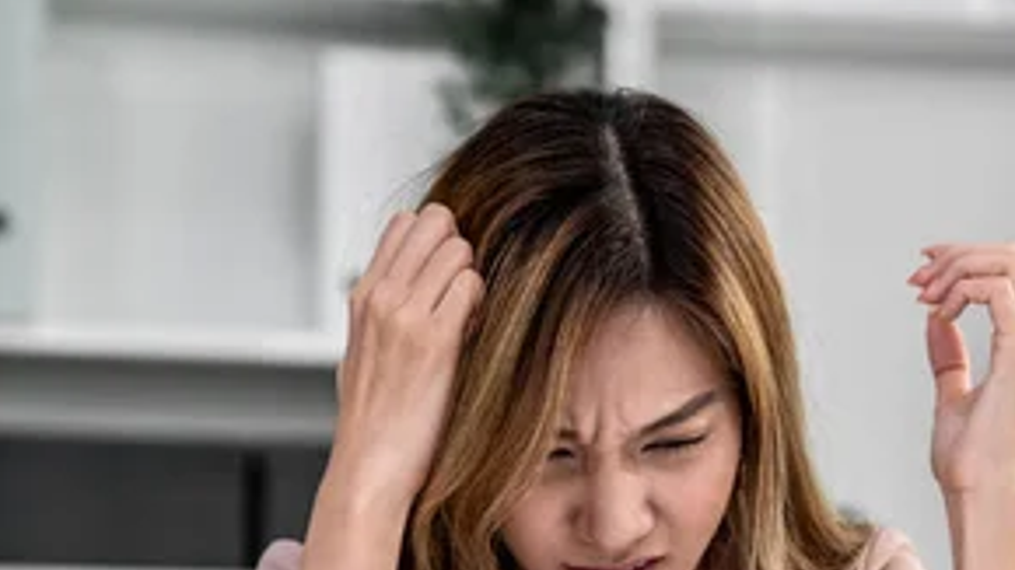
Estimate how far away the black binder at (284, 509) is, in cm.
293.2
